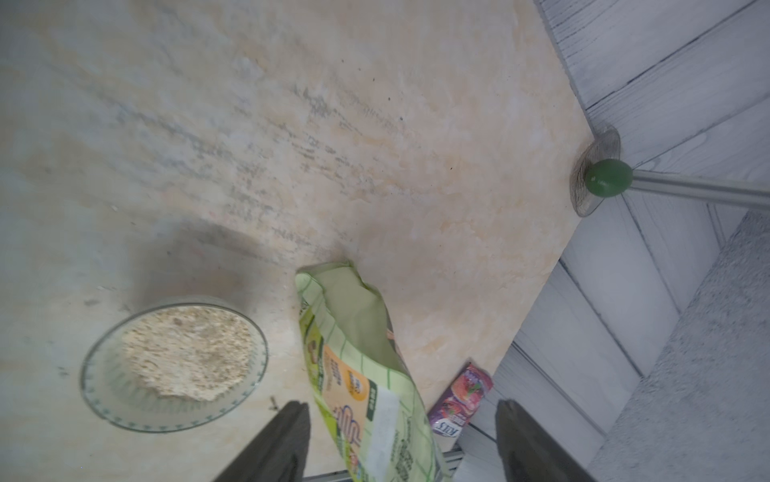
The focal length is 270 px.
the bowl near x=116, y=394 left/right from fingers - 21.4 cm to the left
gripper advance to level with the bowl - 7.8 cm
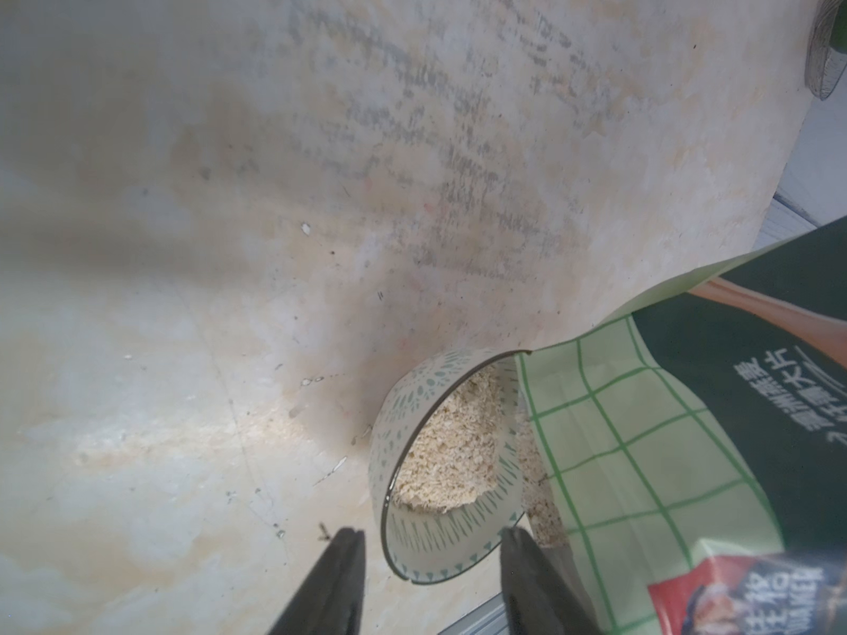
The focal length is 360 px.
the bowl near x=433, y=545 left/right from fingers - 0.6 cm to the right
gripper advance to level with the bowl - 5.8 cm
